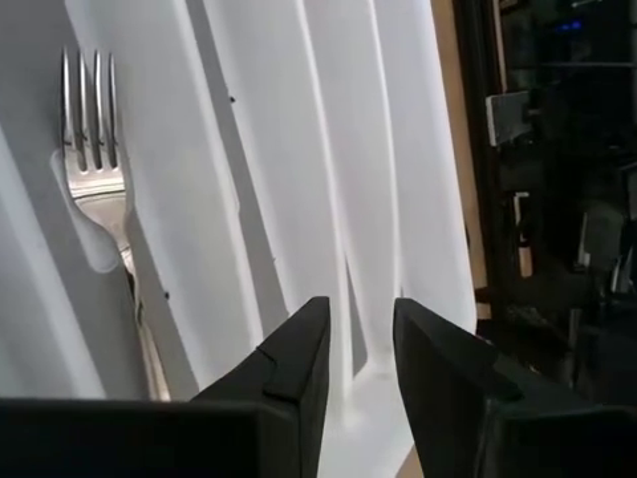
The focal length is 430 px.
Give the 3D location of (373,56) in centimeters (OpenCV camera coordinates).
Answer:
(3.0, -10.0, 23.7)

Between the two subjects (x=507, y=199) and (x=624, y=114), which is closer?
(x=507, y=199)

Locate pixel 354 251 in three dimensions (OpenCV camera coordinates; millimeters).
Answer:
(21, 7, 253)

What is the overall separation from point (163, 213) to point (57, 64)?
5.7 centimetres

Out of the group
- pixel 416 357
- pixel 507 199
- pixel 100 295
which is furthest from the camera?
pixel 507 199

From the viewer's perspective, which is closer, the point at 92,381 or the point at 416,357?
the point at 416,357

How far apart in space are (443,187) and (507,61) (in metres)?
0.33

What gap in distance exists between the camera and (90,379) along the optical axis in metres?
0.13

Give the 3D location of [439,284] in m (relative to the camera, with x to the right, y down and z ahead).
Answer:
(0.086, 0.033, 0.307)

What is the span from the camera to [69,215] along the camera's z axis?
0.439 feet

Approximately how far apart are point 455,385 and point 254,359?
3.3 cm

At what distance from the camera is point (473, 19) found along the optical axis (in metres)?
0.44

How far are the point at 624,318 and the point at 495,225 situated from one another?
196 millimetres

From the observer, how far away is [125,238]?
5.84 inches

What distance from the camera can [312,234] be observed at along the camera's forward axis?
0.679 feet

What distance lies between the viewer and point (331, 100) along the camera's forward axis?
21.9cm

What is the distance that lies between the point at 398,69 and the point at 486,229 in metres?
0.27

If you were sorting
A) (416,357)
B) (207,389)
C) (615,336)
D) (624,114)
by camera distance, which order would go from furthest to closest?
(624,114), (615,336), (416,357), (207,389)

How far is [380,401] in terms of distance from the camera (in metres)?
0.26

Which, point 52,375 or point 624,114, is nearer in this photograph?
point 52,375

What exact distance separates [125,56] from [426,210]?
0.670 feet

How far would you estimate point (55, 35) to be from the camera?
0.13 metres

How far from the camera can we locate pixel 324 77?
0.709 feet
